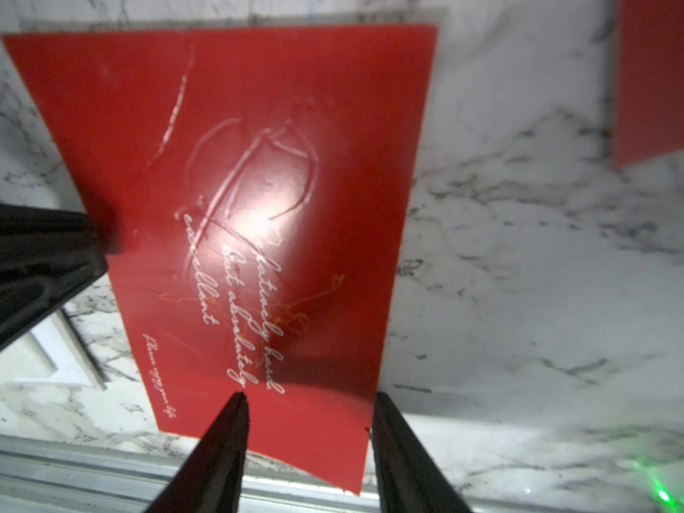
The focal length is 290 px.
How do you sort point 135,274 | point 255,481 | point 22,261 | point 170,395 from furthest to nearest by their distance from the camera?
1. point 255,481
2. point 170,395
3. point 135,274
4. point 22,261

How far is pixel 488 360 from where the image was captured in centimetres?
8.9

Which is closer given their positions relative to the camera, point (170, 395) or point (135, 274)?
point (135, 274)

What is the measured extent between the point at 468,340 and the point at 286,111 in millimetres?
75

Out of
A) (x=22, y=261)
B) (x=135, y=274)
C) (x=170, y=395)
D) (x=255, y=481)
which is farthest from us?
(x=255, y=481)

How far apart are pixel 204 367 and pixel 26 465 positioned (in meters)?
0.188

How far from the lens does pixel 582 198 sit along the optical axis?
6.7cm

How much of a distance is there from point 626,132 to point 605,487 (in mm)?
109

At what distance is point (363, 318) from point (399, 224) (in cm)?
2.9

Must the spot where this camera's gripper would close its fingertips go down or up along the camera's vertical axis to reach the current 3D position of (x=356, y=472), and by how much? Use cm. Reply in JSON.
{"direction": "down", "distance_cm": 3.5}

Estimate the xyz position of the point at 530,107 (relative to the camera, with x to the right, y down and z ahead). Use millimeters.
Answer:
(37, -27, 60)

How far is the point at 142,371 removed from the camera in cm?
11.1

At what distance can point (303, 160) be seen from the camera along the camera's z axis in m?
0.068

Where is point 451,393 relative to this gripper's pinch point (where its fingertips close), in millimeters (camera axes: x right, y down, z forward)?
(44, -8, 0)

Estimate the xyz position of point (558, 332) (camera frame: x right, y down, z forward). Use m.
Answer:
(0.056, 0.018, 0.082)

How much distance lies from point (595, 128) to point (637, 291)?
0.128 feet

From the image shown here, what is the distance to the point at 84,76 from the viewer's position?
0.063 metres

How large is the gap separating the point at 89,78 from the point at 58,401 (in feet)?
0.509

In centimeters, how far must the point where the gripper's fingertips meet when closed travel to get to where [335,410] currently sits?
1.3

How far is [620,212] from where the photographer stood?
68 millimetres

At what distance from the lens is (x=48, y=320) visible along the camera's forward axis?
0.328 feet

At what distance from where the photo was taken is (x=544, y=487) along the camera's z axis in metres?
0.112

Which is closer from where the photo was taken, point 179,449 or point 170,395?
point 170,395

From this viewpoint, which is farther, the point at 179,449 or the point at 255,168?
the point at 179,449

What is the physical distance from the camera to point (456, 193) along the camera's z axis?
0.069m

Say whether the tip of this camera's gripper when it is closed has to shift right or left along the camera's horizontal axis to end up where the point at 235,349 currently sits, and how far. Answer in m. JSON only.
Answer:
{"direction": "left", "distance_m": 0.027}

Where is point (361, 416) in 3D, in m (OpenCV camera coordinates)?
(0.006, 0.053, 0.106)
